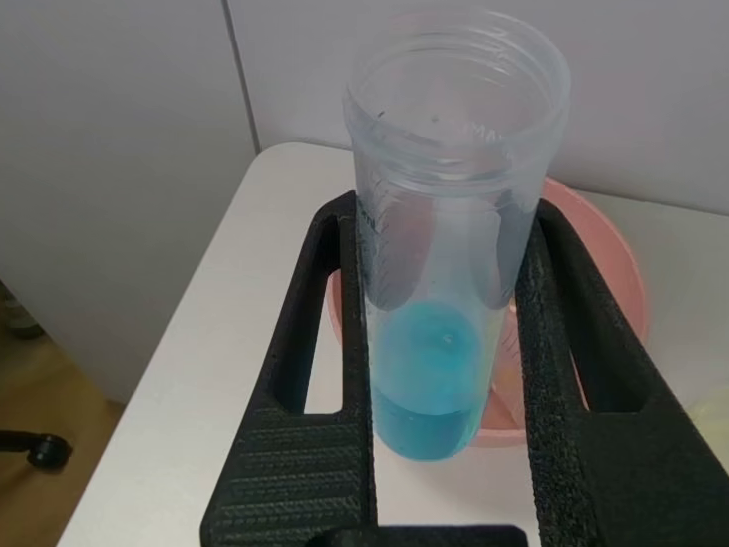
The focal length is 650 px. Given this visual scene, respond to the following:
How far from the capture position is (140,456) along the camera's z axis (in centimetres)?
35.2

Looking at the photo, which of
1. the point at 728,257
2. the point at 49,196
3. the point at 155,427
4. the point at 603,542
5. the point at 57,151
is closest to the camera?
the point at 603,542

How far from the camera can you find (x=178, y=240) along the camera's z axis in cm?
62.4

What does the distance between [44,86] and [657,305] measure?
45.2 centimetres

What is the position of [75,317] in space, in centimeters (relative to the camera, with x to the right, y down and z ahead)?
(-38.7, 5.8, 88.0)

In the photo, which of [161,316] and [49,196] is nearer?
[49,196]

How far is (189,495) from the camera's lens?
0.339 meters

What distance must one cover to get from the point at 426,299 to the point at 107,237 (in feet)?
1.996

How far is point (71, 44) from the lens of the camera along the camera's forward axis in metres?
0.432

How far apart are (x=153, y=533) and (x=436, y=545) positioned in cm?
30.5

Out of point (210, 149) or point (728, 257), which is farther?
point (210, 149)

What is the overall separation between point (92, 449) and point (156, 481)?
3.024ft

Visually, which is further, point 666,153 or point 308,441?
point 666,153

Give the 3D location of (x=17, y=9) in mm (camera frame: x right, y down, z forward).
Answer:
(-225, -172, 413)

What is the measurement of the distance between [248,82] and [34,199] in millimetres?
326

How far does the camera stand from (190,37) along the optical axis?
40.1 centimetres

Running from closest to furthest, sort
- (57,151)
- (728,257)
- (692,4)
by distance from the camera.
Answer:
(692,4) → (728,257) → (57,151)

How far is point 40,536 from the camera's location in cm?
106.8

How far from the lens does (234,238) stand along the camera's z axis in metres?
0.418

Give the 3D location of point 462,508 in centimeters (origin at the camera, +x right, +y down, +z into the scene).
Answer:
(4.9, 11.7, 32.8)

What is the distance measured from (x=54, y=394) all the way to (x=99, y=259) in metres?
0.643

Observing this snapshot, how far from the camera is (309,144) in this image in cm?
46.2

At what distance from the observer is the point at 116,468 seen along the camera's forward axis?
350 millimetres
